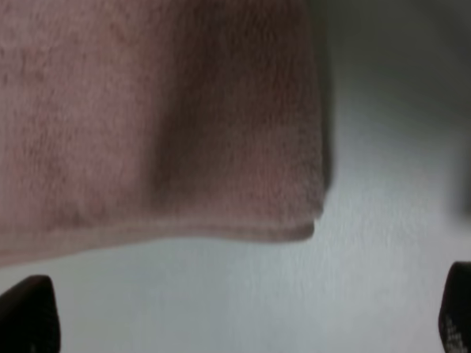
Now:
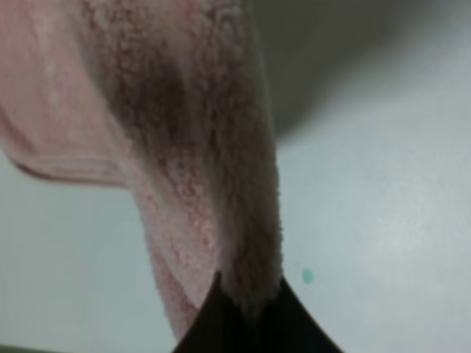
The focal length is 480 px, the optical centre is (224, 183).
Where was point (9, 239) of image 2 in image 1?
out of view
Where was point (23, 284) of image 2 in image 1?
out of view
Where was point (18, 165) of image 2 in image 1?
out of view
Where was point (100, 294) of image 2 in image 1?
out of view
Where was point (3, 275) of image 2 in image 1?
out of view
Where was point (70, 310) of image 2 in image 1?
out of view
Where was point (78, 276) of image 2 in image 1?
out of view
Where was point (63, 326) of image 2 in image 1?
out of view
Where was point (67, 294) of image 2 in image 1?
out of view
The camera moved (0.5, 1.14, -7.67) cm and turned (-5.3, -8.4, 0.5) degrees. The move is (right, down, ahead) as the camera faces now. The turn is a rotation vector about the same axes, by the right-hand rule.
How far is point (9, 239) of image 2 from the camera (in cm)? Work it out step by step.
Same point in image 1: out of view, so can't triangulate
Estimated depth ≈ 35.9 cm
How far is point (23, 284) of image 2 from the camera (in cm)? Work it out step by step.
Same point in image 1: out of view, so can't triangulate
Estimated depth ≈ 37.8 cm
